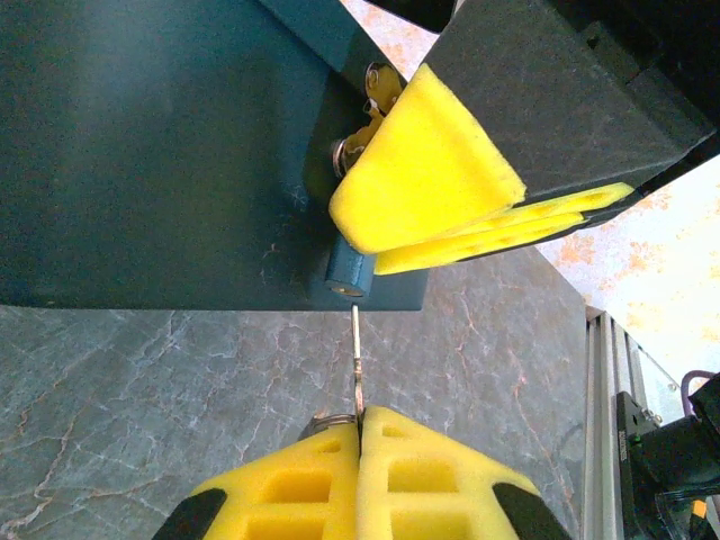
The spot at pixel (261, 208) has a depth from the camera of 8.6 cm.
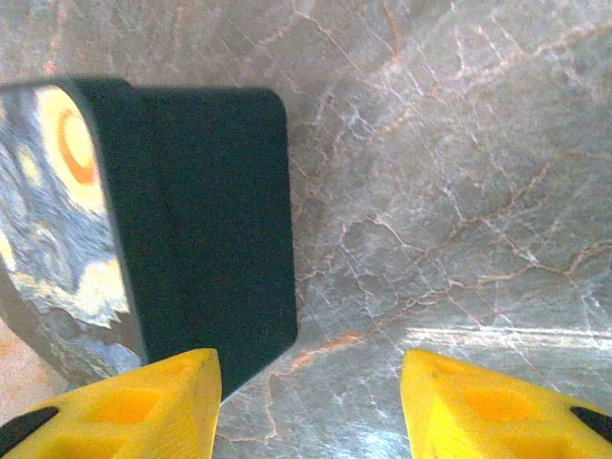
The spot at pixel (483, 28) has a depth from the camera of 10.0 cm.
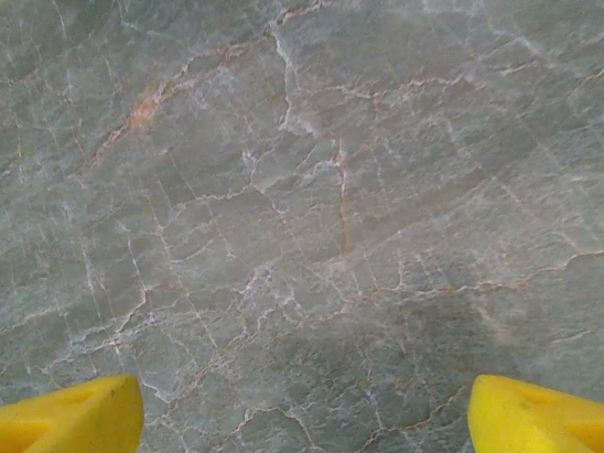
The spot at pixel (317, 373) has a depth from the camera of 14.1 cm.
